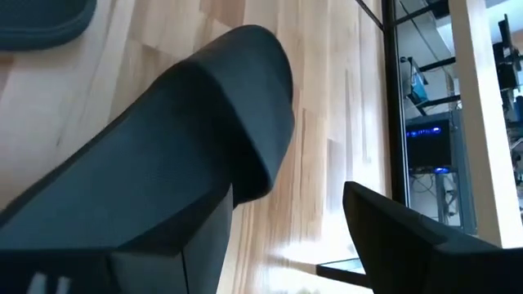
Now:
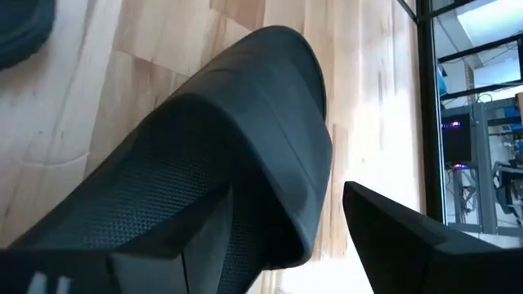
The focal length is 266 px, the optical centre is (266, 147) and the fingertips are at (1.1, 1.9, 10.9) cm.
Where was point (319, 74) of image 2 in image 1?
[287, 66]
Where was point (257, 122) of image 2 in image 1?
[238, 92]
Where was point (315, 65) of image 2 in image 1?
[285, 59]
